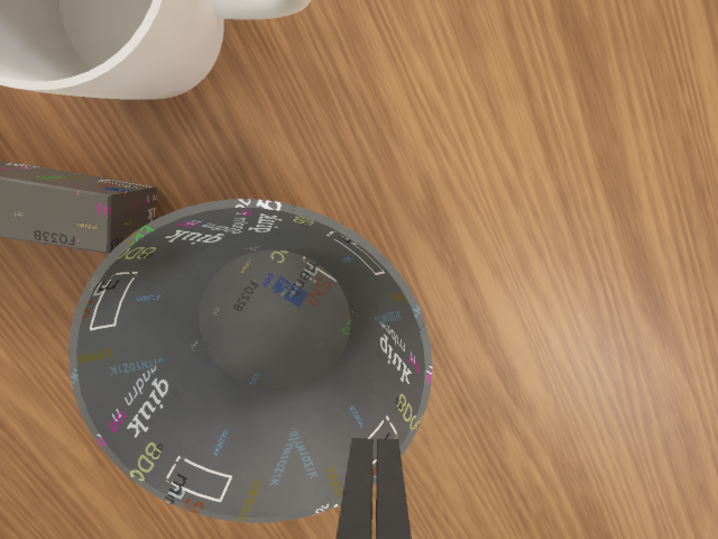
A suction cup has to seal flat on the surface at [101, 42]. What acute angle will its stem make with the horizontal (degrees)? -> approx. 90°
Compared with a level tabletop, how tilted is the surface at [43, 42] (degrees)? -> approx. 84°
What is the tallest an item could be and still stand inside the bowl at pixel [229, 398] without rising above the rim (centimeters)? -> approx. 5.3 centimeters
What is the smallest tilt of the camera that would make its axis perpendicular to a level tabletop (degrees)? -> approx. 16°
